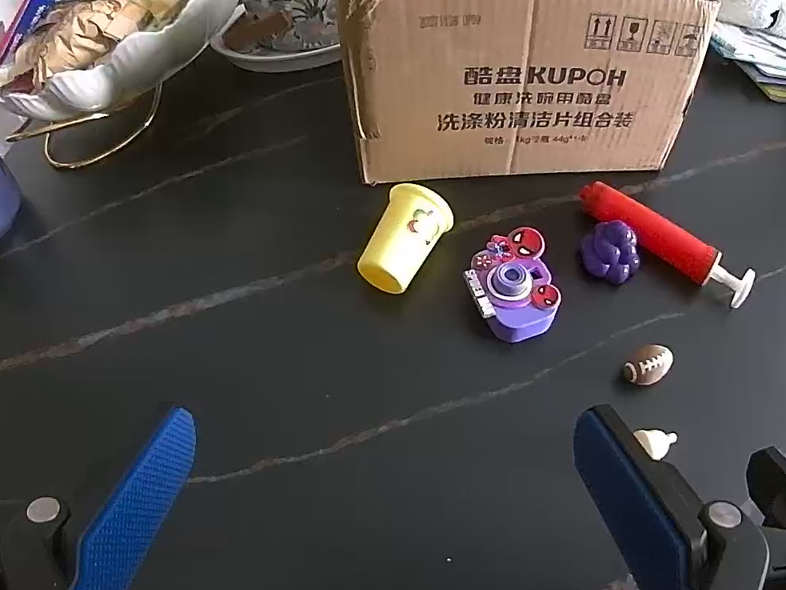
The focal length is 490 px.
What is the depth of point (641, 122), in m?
0.295
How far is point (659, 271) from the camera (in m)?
0.285
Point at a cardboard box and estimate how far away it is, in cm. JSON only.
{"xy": [498, 45], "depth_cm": 25.2}
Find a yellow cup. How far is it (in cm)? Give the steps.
Position in the image: (413, 222)
Opposite edges: (383, 291), (429, 190)
Size in the image = sqrt((429 - 383)^2 + (291 - 190)^2) = 111 px
True size: about 6.4 cm
Depth = focal length * true size / size in the image = 490 * 6.4 / 111 = 28.3 cm
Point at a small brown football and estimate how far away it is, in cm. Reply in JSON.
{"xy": [649, 363], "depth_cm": 23.0}
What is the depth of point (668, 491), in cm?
7.3
